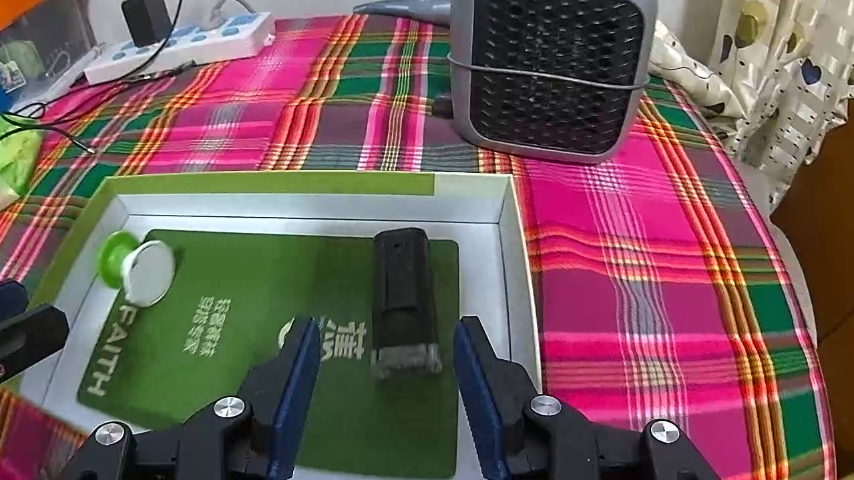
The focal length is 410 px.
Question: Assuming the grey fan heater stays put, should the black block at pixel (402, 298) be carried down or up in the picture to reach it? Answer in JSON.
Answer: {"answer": "up"}

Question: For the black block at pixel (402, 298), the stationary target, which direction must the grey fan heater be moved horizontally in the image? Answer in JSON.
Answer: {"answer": "left"}

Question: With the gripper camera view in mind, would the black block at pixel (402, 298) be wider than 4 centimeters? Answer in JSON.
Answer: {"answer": false}

